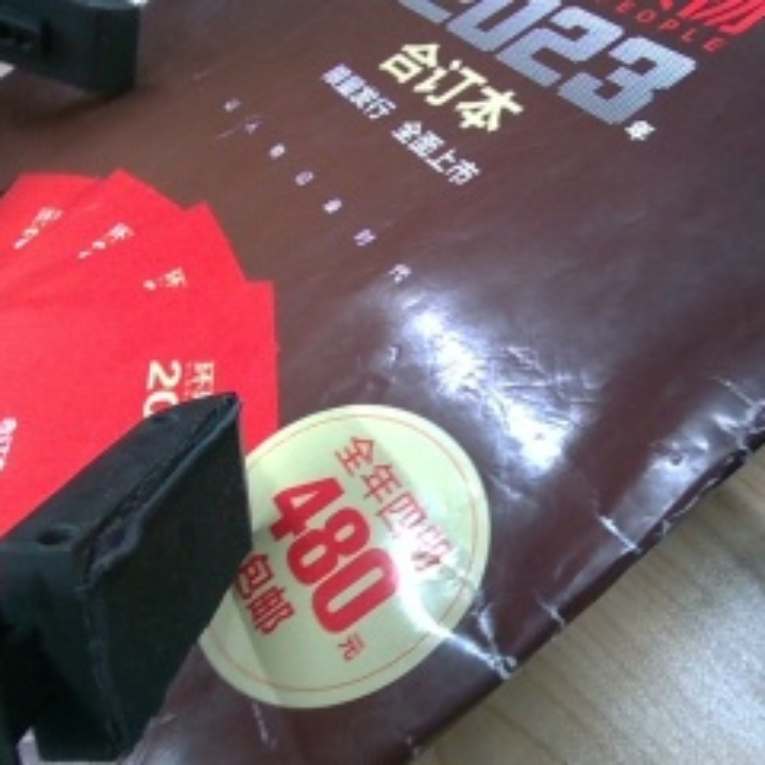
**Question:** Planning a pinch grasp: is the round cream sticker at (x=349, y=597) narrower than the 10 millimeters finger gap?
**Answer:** No

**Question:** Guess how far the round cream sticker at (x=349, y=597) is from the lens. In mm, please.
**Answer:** The round cream sticker at (x=349, y=597) sits about 92 millimeters away.

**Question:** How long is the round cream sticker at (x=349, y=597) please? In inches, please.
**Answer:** 1.7 inches, roughly.

